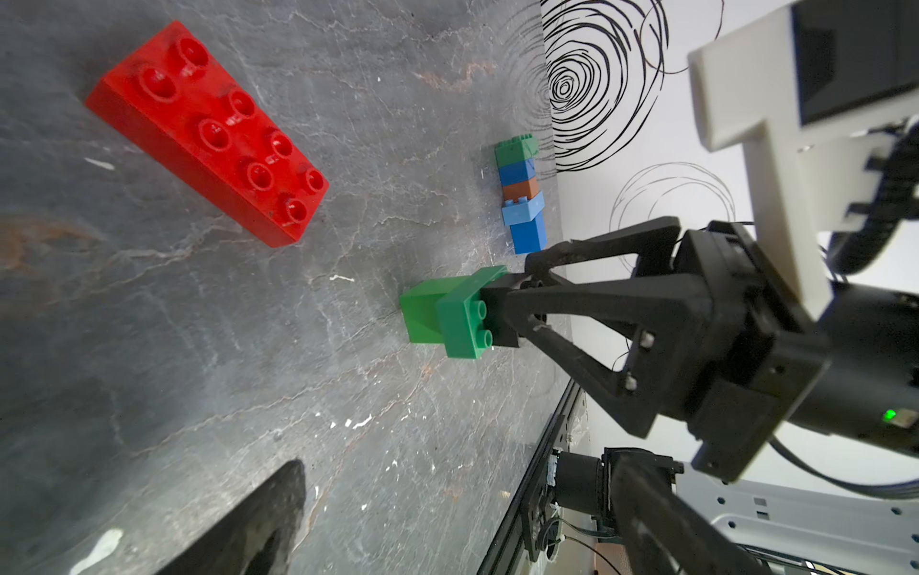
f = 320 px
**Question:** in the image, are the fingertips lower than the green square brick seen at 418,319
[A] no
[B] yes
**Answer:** [B] yes

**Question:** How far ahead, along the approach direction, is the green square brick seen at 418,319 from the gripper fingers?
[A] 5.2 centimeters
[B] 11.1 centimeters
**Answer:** [B] 11.1 centimeters

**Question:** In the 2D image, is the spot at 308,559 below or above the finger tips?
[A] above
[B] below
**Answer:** [B] below

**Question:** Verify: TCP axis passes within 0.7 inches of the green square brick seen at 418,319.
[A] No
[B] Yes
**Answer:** [A] No

